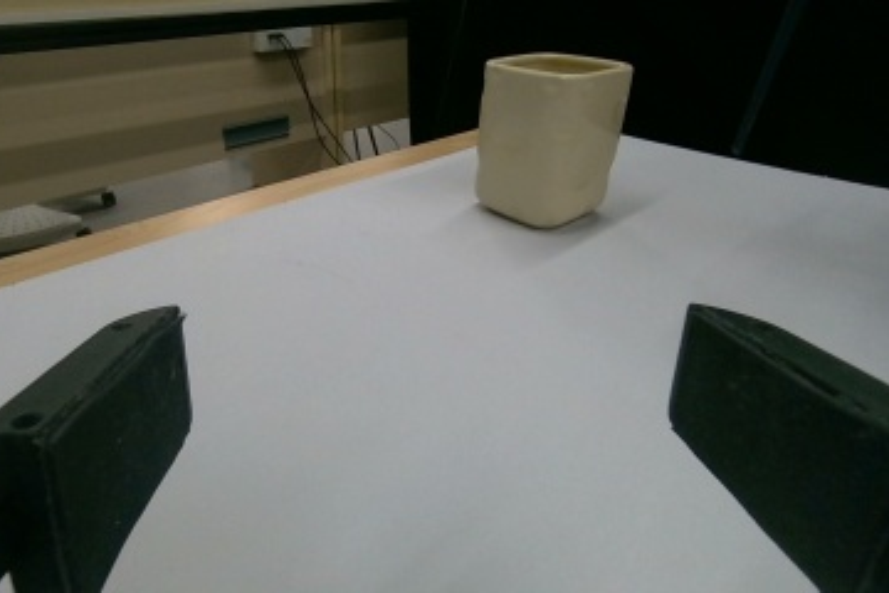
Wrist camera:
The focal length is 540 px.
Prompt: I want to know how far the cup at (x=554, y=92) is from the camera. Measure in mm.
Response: 336mm

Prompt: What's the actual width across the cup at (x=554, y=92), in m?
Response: 0.096m

